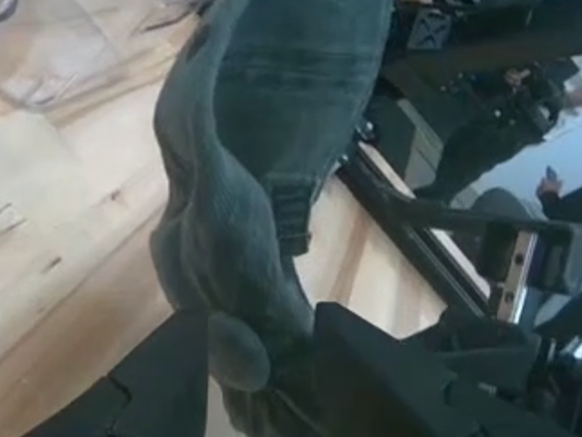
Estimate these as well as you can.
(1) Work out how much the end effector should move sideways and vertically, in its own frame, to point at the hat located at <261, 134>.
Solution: 0.1 inches to the right and 1.0 inches up
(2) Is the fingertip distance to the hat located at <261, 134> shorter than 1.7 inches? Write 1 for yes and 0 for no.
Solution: 0
